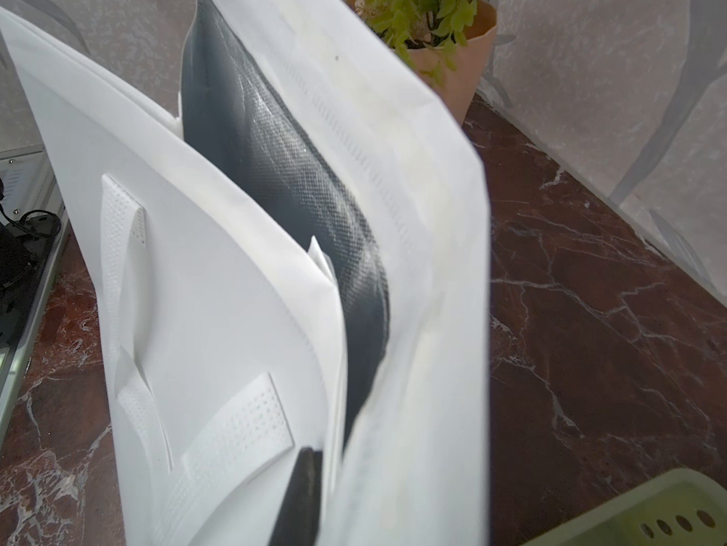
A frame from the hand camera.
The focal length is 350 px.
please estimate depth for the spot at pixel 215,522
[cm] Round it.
11 centimetres, roughly.
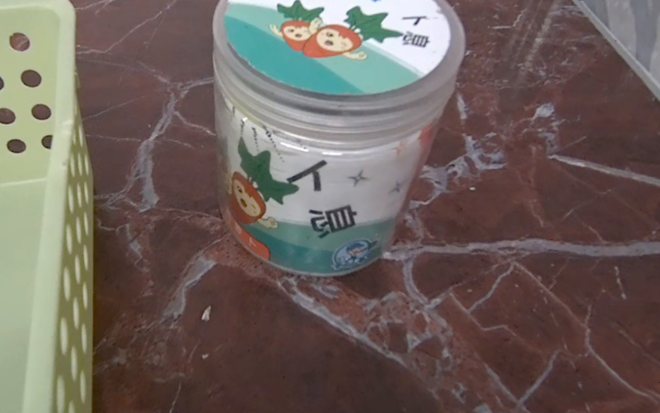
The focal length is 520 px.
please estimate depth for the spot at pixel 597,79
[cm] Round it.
32 centimetres, roughly.
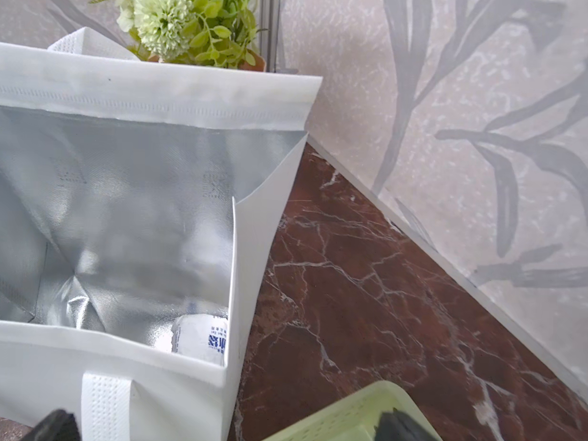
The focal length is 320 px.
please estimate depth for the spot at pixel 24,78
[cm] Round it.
15 centimetres, roughly.
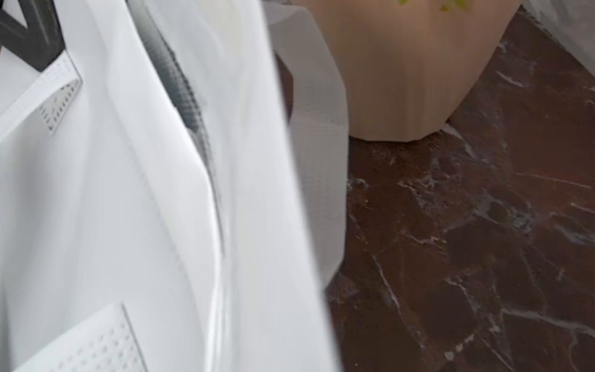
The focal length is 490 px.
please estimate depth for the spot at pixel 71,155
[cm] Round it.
15 centimetres, roughly.
